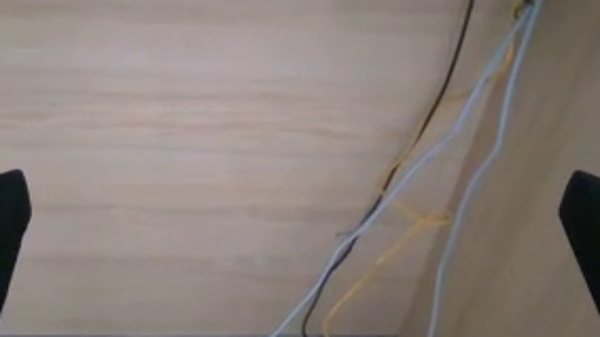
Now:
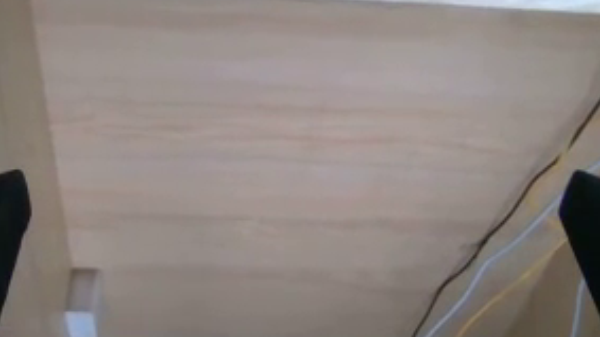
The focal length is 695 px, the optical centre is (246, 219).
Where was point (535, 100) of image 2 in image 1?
[381, 85]
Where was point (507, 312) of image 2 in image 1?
[395, 300]
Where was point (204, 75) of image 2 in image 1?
[44, 60]
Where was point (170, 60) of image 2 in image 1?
[8, 46]
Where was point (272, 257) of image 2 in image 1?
[148, 245]
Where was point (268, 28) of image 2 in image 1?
[99, 13]
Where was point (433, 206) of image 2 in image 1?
[299, 193]
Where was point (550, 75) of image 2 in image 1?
[390, 59]
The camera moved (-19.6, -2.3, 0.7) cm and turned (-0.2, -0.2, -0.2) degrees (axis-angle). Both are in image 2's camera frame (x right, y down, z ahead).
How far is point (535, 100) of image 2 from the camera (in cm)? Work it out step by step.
In image 1: (381, 85)
Lens distortion: small
Without the rotation = (381, 85) rotated by (0.2, 0.2, 0.2) degrees = (384, 83)
Parallax in x = 384 − 535 = -151 px
Pixels from centre = 384 − 246 = 138 px
Depth = (focal length × move right − pixels from centre × move ahead) / parallax = (695 × (-19.6) − 138 × 0.7) / (-151) = (-13622 − 96.6) / (-151) = -13718.6 / (-151) = 90.9 cm
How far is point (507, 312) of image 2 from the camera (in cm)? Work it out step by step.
In image 1: (395, 300)
Lens distortion: small
Without the rotation = (395, 300) rotated by (0.2, 0.2, 0.2) degrees = (397, 298)
Parallax in x = 397 − 507 = -110 px
Pixels from centre = 397 − 246 = 151 px
Depth = (focal length × move right − pixels from centre × move ahead) / parallax = (695 × (-19.6) − 151 × 0.7) / (-110) = (-13622 − 105.7) / (-110) = -13727.7 / (-110) = 124.8 cm
